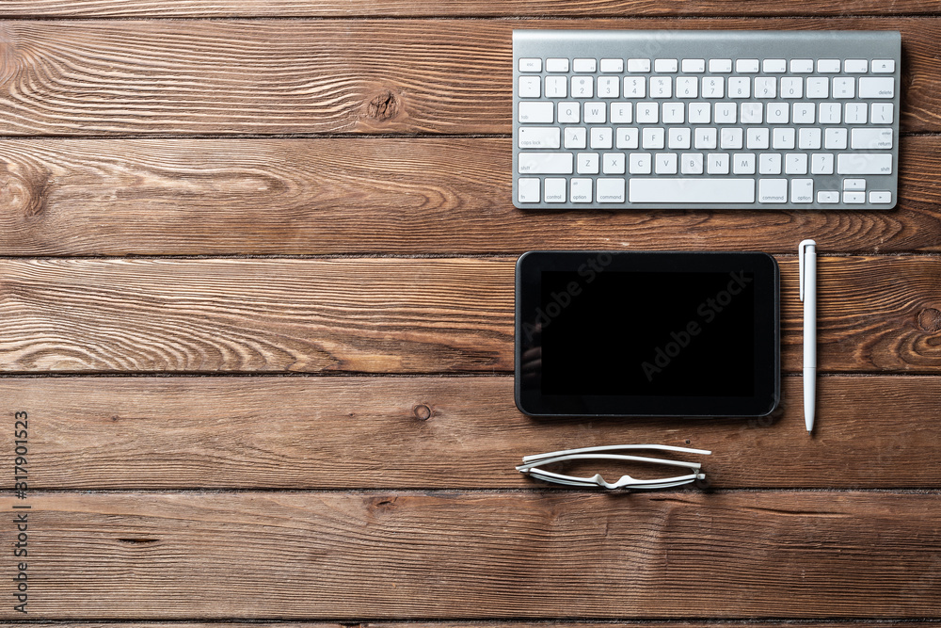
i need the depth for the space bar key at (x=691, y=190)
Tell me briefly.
Its depth is about 480 mm.
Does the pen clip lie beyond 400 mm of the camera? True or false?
true
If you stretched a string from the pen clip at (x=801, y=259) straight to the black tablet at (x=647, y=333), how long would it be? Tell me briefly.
Close to 126 mm.
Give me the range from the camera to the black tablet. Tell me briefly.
That's 473 mm.
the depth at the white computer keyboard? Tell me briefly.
Depth: 479 mm.
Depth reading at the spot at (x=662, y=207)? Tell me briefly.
It's roughly 480 mm from the lens.
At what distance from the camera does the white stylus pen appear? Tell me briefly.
Estimated at 474 mm.
